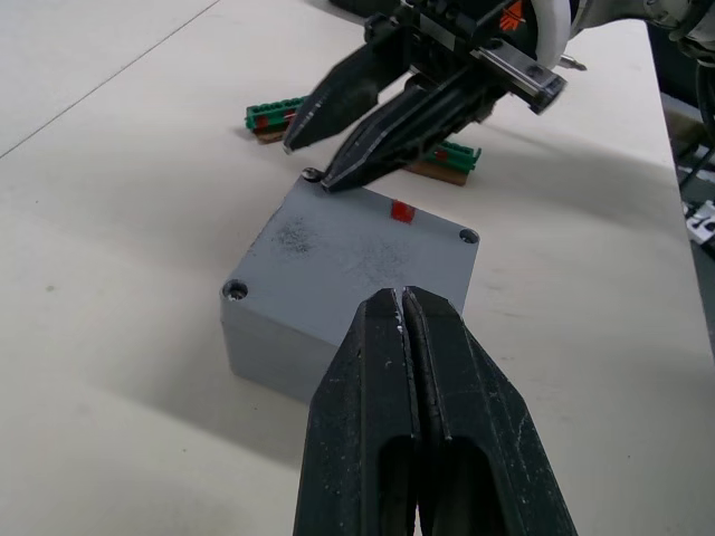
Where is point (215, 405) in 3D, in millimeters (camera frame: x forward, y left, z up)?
(158, 51, -51)

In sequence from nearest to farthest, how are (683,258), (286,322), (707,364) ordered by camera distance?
(286,322), (707,364), (683,258)

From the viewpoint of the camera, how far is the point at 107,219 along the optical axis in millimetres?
199

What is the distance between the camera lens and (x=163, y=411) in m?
0.153

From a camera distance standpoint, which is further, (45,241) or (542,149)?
(542,149)

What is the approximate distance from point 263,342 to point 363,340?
75 millimetres

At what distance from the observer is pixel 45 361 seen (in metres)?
0.156

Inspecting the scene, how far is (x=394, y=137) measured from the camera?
16.0 cm

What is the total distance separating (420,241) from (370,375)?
9.6cm

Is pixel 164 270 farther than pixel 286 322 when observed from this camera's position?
Yes

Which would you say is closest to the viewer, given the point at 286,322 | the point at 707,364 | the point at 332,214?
the point at 286,322

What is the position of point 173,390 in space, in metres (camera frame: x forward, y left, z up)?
(0.158, 0.066, -0.045)

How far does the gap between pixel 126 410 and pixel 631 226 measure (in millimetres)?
288

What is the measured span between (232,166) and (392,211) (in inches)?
4.46

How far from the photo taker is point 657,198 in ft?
0.965

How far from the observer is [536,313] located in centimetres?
21.1

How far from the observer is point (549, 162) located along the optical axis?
294mm

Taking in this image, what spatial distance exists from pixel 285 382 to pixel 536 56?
161 millimetres

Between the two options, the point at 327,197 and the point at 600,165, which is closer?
the point at 327,197

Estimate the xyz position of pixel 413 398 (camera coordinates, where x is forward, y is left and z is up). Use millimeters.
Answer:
(63, -8, -19)

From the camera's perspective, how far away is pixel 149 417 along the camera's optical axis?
5.96 inches

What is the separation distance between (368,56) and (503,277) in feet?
0.403

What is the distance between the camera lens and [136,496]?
0.447ft
